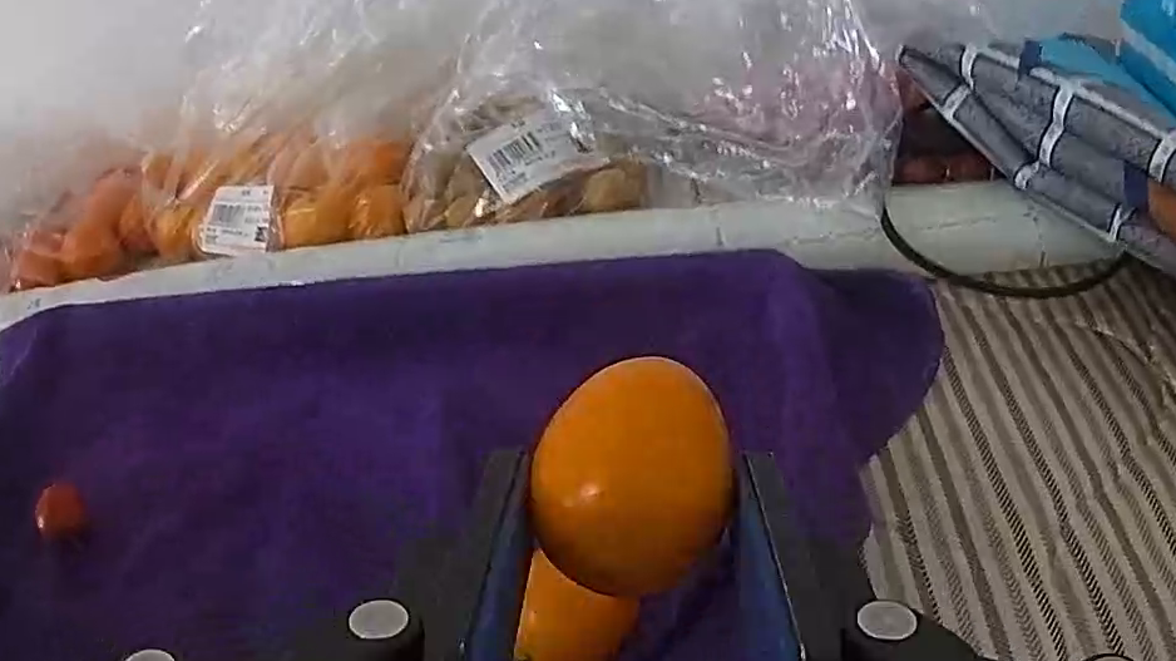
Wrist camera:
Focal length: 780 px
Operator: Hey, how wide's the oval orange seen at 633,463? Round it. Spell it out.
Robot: Three centimetres
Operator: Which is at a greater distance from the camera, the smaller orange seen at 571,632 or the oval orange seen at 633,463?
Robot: The smaller orange
